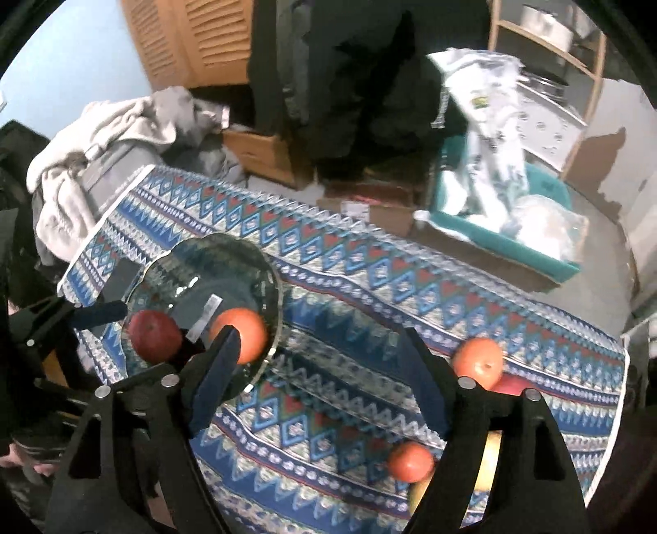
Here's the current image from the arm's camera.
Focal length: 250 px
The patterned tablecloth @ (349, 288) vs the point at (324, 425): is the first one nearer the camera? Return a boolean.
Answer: False
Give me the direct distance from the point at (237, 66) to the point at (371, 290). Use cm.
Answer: My estimate is 71.7 cm.
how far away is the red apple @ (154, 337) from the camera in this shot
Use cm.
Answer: Roughly 25.3 cm from the viewpoint.
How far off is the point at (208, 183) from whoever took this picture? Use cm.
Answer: Maybe 42.3 cm.
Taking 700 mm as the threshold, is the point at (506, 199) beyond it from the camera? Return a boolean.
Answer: False
